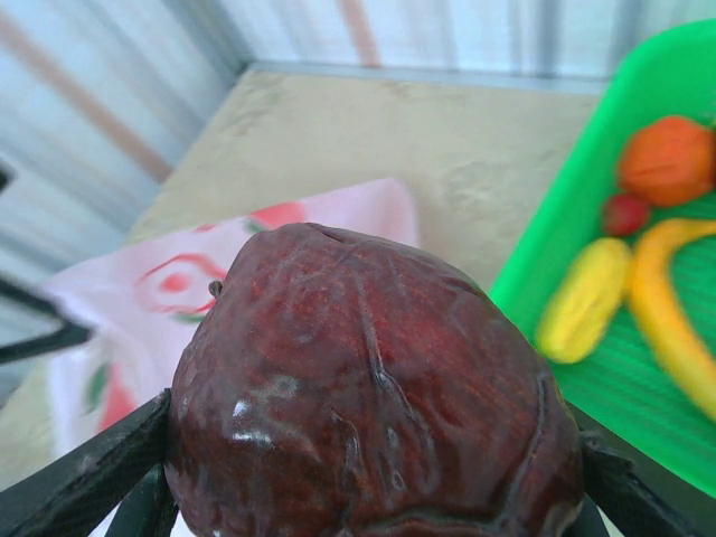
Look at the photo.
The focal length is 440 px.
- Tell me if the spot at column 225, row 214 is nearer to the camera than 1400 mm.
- Yes
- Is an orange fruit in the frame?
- Yes
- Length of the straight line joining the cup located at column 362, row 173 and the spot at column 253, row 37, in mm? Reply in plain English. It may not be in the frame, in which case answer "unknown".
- unknown
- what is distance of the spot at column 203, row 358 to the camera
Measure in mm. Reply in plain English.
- The spot at column 203, row 358 sits about 80 mm away.
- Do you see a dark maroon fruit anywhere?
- Yes
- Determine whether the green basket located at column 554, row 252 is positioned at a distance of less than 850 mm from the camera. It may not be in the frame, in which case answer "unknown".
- Yes
